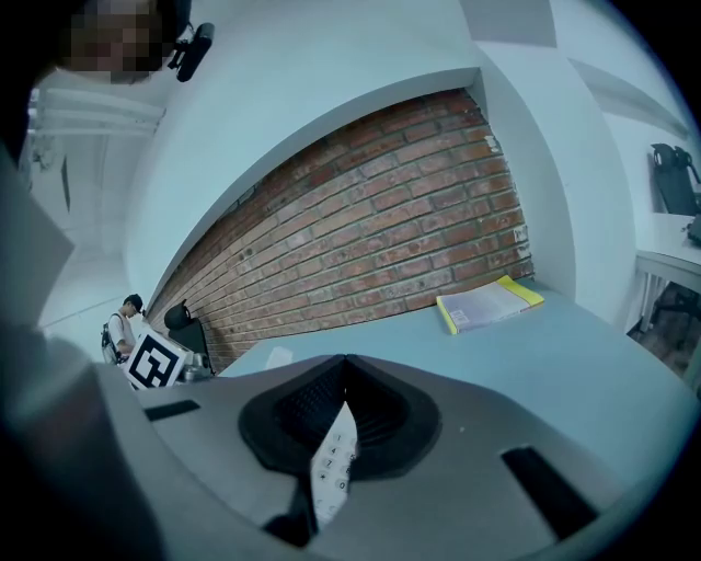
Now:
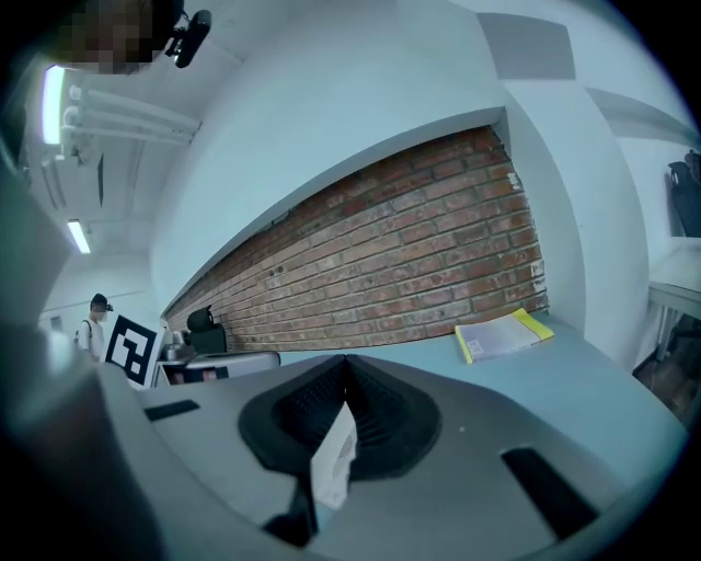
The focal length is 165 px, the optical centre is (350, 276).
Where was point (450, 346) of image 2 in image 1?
[433, 318]
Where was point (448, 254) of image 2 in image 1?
[425, 220]
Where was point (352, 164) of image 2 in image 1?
[316, 130]
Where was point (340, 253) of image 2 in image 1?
[309, 227]
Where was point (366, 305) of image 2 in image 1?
[341, 281]
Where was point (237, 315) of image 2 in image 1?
[212, 306]
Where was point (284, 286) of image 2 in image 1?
[255, 269]
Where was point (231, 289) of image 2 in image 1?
[204, 280]
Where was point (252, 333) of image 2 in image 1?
[229, 324]
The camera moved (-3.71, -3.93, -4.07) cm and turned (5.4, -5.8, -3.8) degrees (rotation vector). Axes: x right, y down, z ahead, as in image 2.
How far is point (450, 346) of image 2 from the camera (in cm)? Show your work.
In image 1: (433, 318)
Lens distortion: too large to triangulate
Estimated depth ≈ 45.6 cm
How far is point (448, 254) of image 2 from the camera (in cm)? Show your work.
In image 1: (425, 220)
Lens distortion: too large to triangulate
Estimated depth ≈ 50.0 cm
